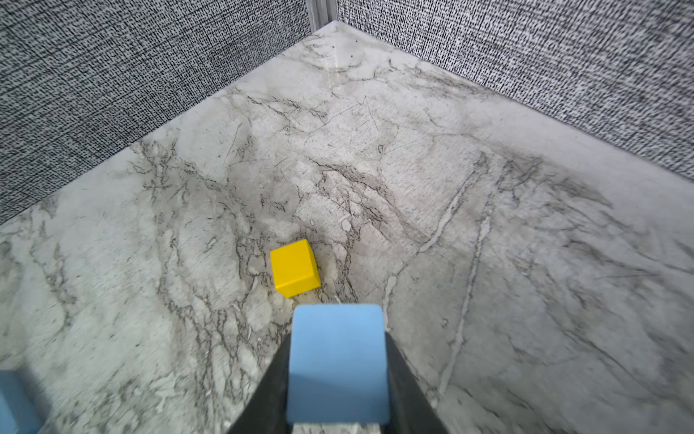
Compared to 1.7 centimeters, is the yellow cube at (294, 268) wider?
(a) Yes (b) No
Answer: a
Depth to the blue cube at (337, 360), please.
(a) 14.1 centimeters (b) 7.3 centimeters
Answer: b
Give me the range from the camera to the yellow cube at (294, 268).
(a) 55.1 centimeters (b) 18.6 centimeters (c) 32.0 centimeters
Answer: b
